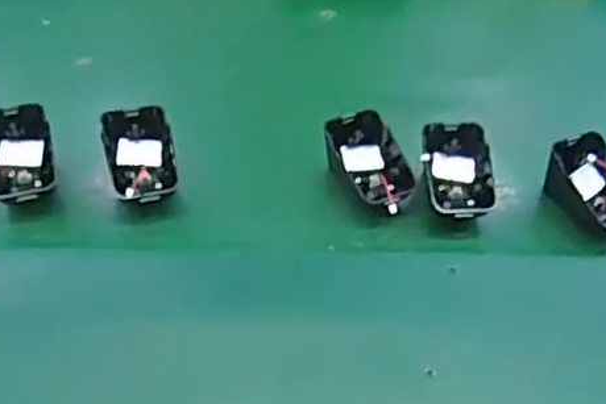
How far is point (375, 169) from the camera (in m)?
0.495
